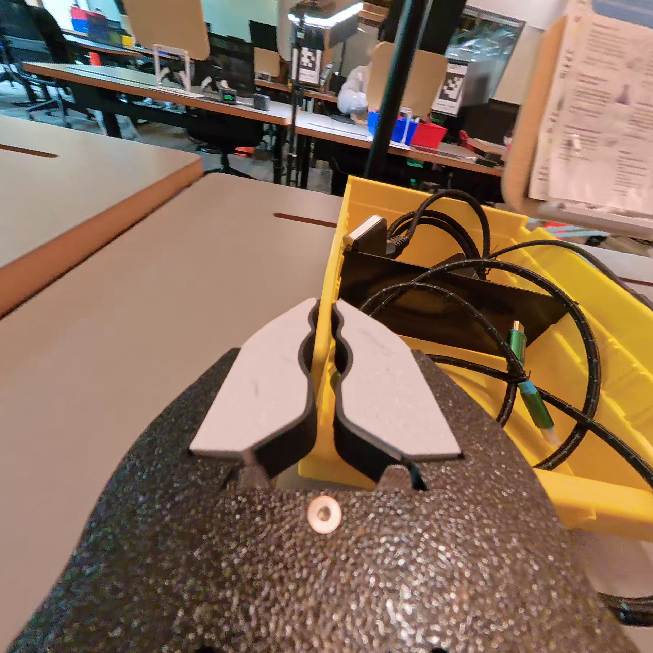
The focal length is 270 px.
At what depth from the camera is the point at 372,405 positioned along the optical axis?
7.4 cm

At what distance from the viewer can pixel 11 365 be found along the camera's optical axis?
18.2 centimetres

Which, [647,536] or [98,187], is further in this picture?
[98,187]

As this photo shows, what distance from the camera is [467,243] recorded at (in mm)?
310

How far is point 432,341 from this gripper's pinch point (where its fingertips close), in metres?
0.159

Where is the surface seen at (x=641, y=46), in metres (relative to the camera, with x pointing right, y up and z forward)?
(0.412, 0.366, 0.358)

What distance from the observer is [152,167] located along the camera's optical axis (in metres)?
0.440

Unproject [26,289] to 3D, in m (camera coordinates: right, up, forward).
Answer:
(-0.254, 0.031, 0.232)

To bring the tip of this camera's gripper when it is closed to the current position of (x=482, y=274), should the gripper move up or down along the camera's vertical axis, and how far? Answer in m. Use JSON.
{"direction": "up", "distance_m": 0.043}

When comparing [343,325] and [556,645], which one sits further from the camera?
[343,325]

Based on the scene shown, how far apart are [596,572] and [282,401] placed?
215 mm

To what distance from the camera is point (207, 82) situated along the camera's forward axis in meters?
1.541

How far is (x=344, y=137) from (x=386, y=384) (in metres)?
1.586

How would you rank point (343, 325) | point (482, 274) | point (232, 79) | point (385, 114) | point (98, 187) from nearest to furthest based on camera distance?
point (343, 325)
point (482, 274)
point (98, 187)
point (385, 114)
point (232, 79)

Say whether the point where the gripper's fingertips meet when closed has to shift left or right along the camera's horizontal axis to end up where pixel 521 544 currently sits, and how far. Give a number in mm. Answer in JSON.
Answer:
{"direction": "right", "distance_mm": 34}

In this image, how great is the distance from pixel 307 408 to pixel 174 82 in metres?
2.195

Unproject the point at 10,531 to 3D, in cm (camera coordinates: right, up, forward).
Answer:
(-14.4, -9.3, 12.4)

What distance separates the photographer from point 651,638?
13.6 cm

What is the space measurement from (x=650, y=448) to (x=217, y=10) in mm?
6669

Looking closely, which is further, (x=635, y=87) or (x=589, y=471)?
(x=635, y=87)

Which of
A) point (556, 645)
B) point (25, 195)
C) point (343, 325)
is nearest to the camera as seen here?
point (556, 645)

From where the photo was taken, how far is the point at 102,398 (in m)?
0.177

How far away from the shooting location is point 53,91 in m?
3.578

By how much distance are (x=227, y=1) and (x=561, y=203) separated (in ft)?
21.011

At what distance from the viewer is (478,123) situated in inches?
88.06

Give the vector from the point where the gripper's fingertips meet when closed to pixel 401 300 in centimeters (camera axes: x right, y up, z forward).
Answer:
(6.5, 1.1, 9.4)

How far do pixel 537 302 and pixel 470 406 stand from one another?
0.203 metres
